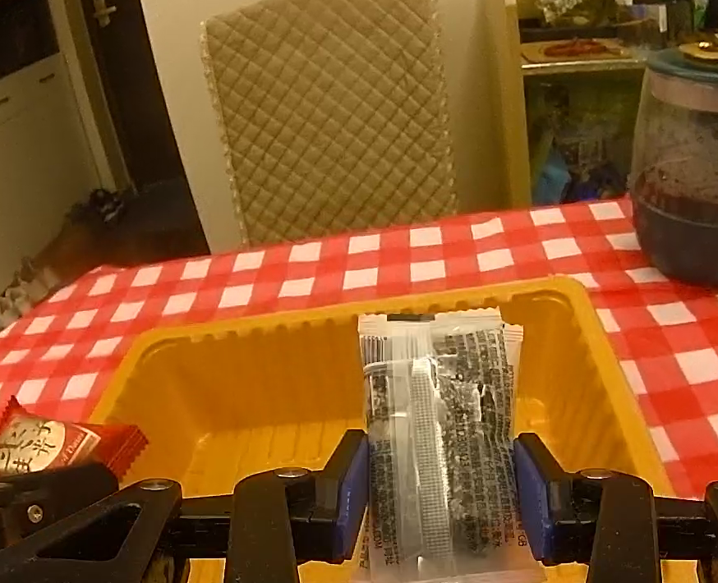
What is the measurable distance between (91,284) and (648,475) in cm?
56.9

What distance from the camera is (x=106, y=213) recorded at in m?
2.882

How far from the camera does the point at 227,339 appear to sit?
0.363 m

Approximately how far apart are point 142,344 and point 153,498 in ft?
0.983

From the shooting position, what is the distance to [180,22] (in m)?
1.244

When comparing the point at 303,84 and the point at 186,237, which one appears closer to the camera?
the point at 303,84

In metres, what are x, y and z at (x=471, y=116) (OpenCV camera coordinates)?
(0.236, -0.379, 1.272)

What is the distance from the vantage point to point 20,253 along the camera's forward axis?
243.1cm

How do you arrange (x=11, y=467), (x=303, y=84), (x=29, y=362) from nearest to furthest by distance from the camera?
(x=11, y=467), (x=29, y=362), (x=303, y=84)

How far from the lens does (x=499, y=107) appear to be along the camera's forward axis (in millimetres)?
1098

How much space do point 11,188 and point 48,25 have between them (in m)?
0.934

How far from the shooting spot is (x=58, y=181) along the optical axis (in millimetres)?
2723

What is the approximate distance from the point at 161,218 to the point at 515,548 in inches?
115.52

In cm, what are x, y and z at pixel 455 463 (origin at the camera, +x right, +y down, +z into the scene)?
(2.1, 3.9, 13.4)

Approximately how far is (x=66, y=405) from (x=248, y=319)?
0.190 metres

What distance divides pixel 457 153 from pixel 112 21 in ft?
7.848

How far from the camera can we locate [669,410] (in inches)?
12.29

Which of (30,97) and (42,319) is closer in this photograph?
(42,319)

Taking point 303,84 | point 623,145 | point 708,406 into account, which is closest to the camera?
point 708,406

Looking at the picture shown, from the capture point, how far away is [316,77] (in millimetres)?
1058

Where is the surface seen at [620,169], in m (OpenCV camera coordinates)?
(0.549, -0.263, 1.201)

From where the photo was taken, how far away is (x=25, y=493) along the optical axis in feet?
0.452

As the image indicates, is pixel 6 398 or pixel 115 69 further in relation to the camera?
pixel 115 69
